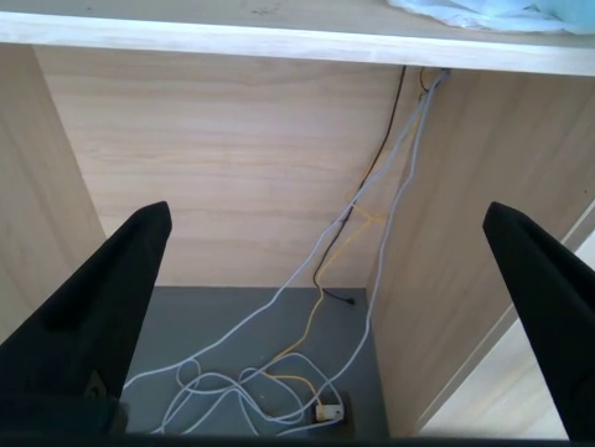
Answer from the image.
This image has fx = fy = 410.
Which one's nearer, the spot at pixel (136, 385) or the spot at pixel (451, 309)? The spot at pixel (451, 309).
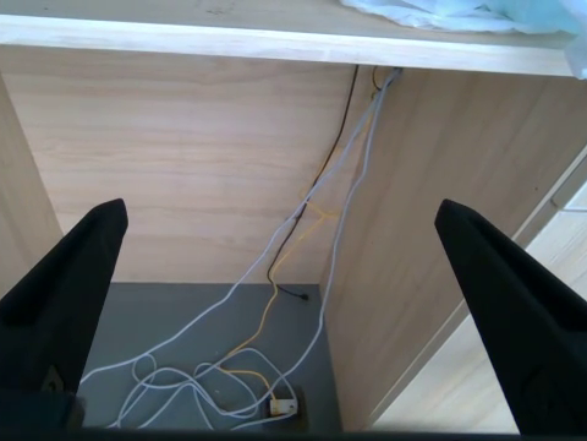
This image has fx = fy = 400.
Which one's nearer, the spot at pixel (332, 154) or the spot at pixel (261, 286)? The spot at pixel (332, 154).
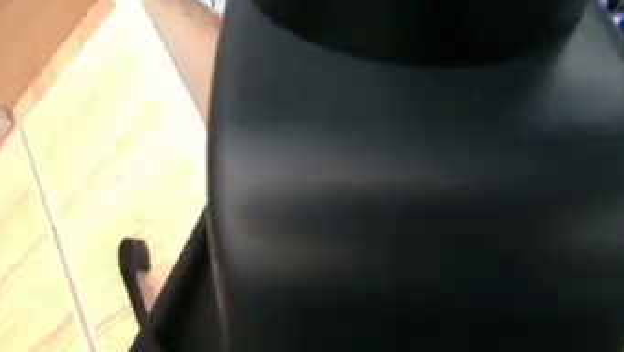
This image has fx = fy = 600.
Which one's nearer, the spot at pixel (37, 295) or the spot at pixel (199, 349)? The spot at pixel (199, 349).
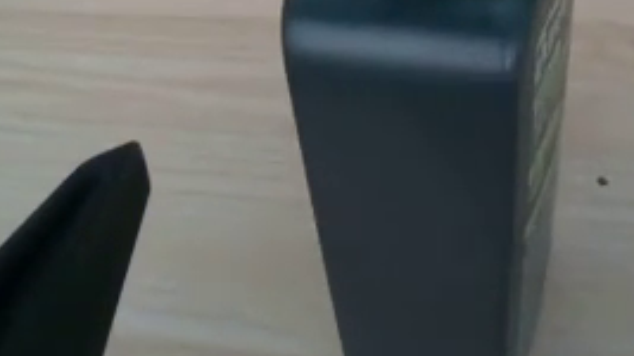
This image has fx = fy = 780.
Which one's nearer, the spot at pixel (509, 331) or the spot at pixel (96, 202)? The spot at pixel (96, 202).
